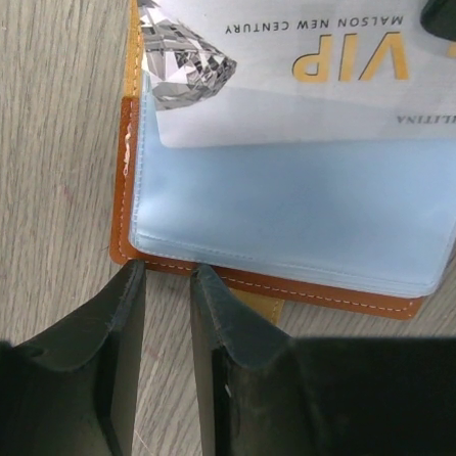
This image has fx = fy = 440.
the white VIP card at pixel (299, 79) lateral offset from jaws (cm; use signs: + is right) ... 3.4
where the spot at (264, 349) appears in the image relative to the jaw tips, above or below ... below
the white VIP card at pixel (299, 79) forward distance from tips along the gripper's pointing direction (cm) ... 1.5
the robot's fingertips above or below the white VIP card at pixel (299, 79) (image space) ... below
